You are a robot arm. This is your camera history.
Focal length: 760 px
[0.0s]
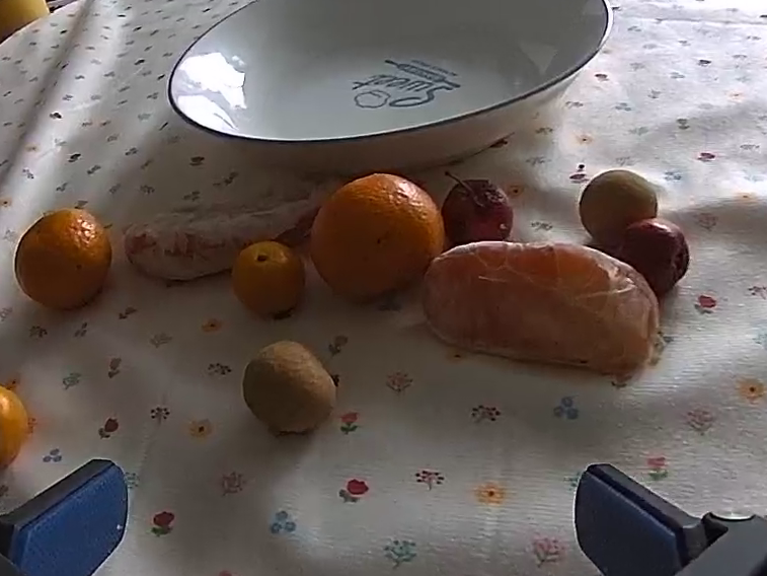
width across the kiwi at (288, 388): 25 mm
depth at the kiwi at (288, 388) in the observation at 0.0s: 207 mm
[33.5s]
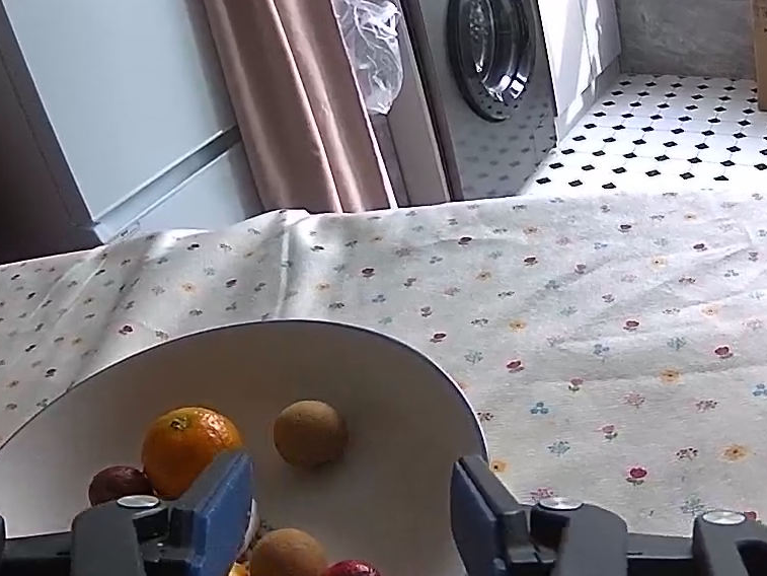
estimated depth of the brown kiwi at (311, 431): 278 mm
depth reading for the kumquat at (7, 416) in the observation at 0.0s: 225 mm
